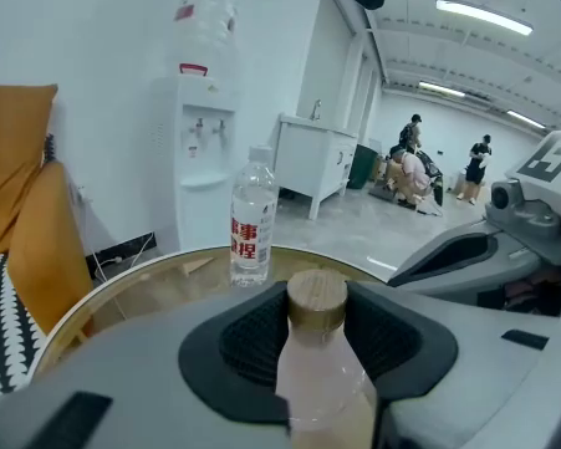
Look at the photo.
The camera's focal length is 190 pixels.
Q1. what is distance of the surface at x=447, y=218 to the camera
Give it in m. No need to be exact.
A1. 2.2 m.

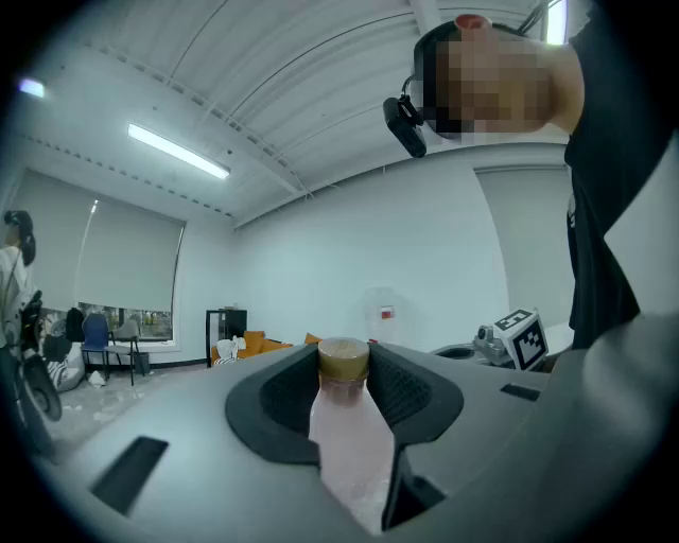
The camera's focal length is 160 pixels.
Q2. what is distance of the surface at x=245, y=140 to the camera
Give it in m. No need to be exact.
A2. 1.4 m.

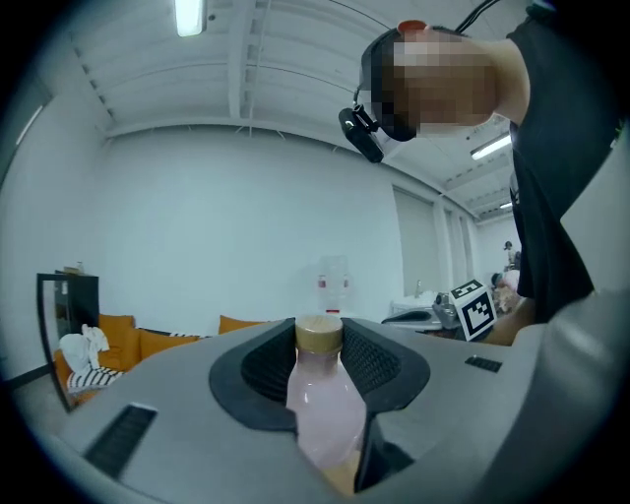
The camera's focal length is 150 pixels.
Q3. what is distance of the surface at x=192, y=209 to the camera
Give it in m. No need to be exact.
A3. 1.1 m.

